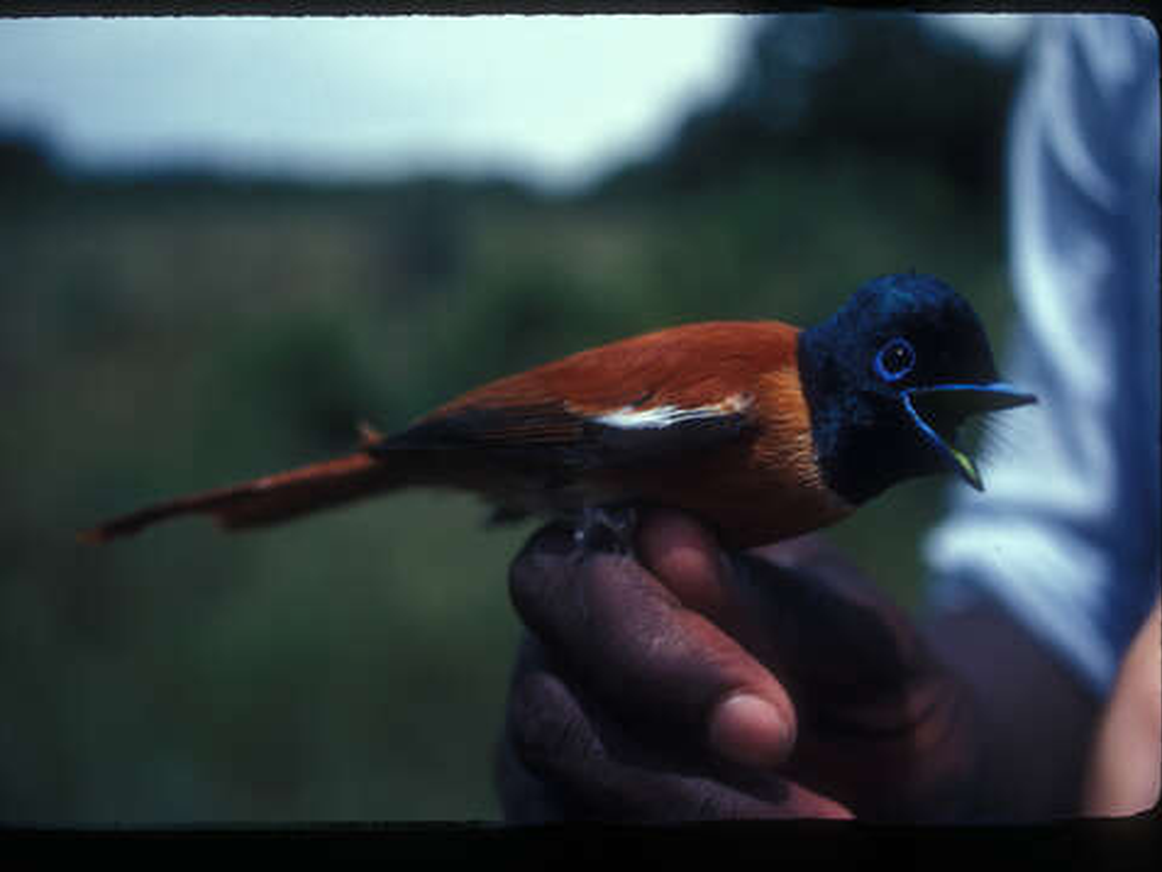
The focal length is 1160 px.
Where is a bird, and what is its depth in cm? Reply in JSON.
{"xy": [682, 426], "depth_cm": 20.8}
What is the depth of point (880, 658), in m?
0.252
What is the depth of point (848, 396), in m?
0.202
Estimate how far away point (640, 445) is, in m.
0.211
